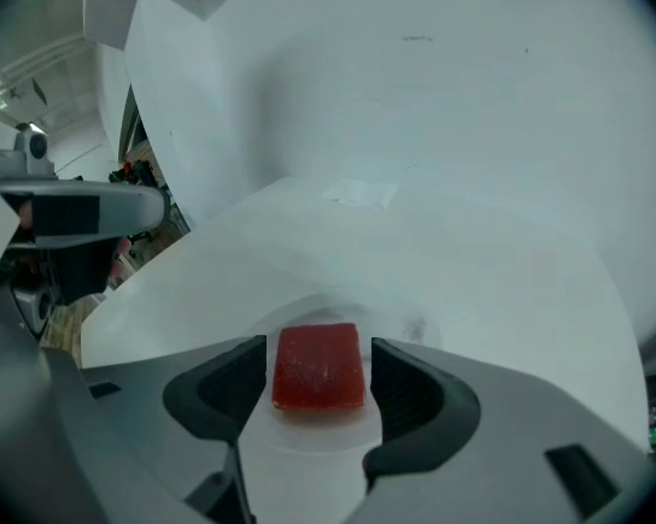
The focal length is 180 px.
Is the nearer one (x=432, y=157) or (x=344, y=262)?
(x=344, y=262)

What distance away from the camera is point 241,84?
0.336 metres

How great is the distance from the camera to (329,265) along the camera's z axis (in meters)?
0.227

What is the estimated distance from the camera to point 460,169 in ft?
0.852

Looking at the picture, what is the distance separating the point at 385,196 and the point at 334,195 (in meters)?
0.100

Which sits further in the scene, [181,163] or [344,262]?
[181,163]

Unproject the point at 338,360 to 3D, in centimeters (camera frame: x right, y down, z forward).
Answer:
(0.5, 5.1, 8.9)

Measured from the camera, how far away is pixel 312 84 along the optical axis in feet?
0.910

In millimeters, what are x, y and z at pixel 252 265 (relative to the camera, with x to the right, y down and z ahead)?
(-106, 6, 244)

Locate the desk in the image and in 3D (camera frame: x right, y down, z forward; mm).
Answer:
(457, 277), at (149, 20, 185)

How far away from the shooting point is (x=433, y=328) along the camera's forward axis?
0.155 m

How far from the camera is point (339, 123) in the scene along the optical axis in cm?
31.5

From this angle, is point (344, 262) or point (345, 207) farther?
point (345, 207)

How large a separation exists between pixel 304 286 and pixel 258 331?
7.1 cm

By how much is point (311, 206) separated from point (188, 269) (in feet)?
0.789

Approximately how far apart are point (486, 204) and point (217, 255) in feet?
1.587

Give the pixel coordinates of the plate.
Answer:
(314, 427)

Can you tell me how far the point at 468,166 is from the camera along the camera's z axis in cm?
24.9

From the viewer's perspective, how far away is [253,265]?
0.244m
